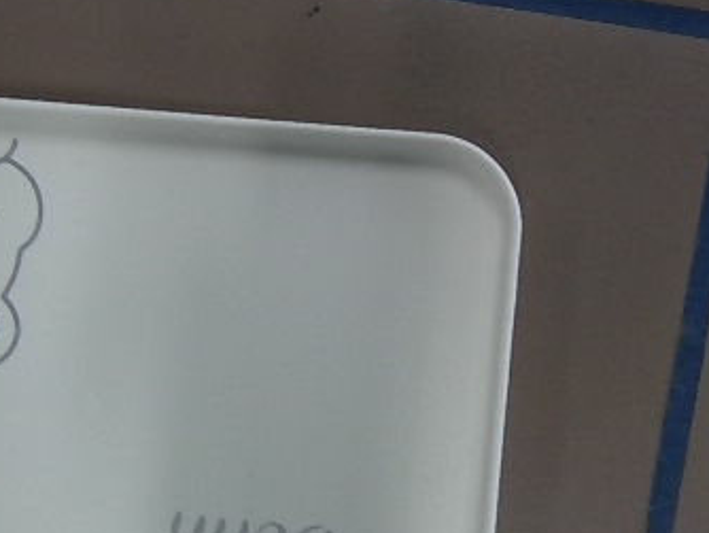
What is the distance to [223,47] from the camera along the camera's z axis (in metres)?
0.389

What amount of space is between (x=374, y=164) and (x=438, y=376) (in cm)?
8.5

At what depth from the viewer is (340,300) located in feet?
1.236

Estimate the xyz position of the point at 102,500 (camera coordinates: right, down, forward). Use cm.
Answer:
(-9.8, 9.1, 38.4)

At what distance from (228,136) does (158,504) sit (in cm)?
14.5

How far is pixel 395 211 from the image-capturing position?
0.375 meters

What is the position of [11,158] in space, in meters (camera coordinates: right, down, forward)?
(-0.138, -0.044, 0.392)

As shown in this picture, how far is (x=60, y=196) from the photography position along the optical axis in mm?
390

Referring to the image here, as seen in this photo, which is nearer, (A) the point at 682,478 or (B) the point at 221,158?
(A) the point at 682,478

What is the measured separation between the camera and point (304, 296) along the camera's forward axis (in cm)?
37.9

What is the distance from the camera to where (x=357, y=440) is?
1.226 feet

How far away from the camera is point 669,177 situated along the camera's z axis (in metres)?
0.366

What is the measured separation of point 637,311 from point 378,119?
0.121m

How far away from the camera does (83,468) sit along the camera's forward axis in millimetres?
386

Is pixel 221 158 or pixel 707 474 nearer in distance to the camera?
pixel 707 474

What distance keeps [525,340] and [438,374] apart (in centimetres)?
3.5

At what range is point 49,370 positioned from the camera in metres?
0.388

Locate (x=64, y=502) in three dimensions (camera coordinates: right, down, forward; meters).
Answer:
(-0.114, 0.093, 0.386)

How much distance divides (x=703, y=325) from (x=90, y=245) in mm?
236
